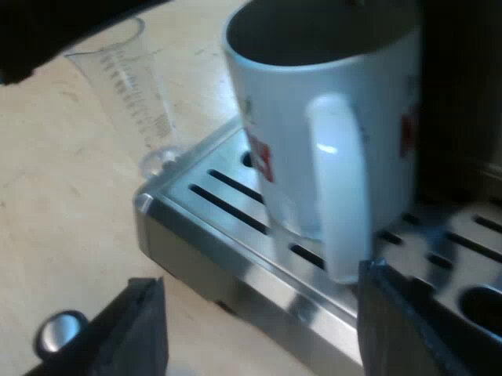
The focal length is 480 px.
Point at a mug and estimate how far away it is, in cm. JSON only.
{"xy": [325, 70], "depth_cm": 16.9}
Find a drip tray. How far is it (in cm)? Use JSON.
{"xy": [202, 223], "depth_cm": 25.9}
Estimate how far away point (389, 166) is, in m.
0.207
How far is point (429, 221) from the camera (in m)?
0.236
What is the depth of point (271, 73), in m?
0.173
